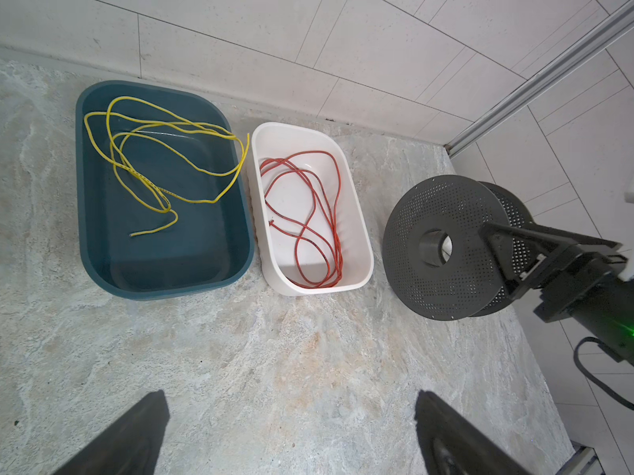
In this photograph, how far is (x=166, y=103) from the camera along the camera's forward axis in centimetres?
32.6

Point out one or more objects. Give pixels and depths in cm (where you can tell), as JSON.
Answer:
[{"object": "red wire", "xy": [312, 230]}, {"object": "white tray", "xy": [356, 215], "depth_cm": 42.2}, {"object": "spool", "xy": [417, 267], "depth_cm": 43.9}]

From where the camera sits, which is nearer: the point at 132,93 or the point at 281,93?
the point at 132,93

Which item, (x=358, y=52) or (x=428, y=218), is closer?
(x=428, y=218)

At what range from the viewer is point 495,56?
0.595 metres

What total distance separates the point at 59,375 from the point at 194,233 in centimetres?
18.7

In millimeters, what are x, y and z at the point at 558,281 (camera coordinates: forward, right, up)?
(261, 215, -38)

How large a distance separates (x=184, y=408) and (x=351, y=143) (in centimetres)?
52.5

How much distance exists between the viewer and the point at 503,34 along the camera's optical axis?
554mm

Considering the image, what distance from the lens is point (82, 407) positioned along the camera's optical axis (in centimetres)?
22.0

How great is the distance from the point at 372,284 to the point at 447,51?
44.0cm

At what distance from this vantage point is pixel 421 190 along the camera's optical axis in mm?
441

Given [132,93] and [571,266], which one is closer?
[571,266]

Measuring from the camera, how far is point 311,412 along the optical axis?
1.080ft

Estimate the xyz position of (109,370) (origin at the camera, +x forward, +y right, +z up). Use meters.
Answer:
(0.240, -0.208, -0.125)

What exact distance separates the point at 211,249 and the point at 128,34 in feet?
0.994

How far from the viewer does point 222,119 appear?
350mm

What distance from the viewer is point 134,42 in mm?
366
